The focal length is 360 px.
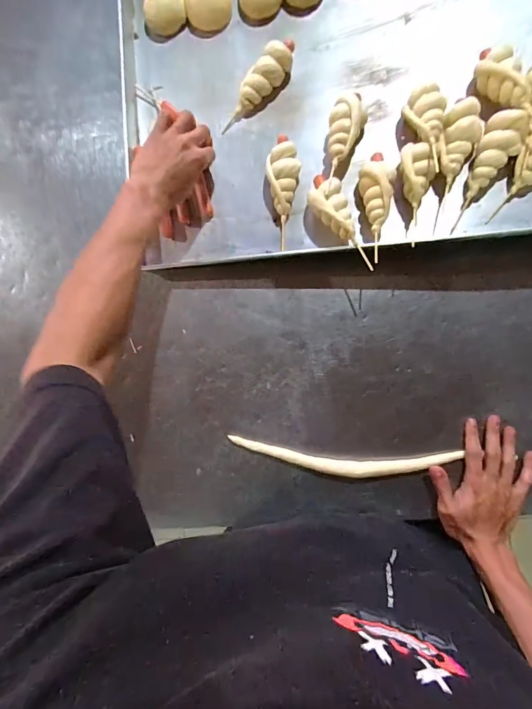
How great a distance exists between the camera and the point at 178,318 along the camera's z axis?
1.827 feet

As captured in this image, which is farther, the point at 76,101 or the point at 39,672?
the point at 76,101

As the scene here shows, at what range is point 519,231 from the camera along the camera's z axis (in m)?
0.459

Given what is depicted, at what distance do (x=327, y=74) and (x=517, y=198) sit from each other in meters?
0.308

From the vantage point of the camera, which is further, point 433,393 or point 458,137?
point 433,393

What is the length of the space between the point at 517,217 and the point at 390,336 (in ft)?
0.695

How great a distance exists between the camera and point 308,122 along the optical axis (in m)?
0.519

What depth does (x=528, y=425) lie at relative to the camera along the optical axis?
0.523m

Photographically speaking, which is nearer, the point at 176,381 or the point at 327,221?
the point at 327,221

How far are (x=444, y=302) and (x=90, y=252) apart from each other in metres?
0.457

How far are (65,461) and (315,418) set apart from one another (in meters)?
0.361

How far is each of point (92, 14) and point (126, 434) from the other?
63.0 centimetres

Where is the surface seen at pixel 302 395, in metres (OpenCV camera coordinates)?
(0.054, 0.060, 0.537)

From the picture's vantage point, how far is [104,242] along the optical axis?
37.0 cm

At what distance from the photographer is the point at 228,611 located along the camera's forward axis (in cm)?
22.3

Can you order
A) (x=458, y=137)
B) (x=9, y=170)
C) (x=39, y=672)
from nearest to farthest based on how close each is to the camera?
(x=39, y=672) → (x=458, y=137) → (x=9, y=170)

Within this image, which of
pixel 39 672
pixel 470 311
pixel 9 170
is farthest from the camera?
pixel 9 170

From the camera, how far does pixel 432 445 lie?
524 millimetres

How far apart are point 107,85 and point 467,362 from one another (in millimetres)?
683

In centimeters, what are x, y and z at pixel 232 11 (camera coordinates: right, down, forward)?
(-4.8, -49.9, 53.0)

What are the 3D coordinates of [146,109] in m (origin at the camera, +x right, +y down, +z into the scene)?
(-0.183, -0.377, 0.561)

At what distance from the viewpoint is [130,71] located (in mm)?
549

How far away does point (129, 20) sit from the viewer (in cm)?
55.1
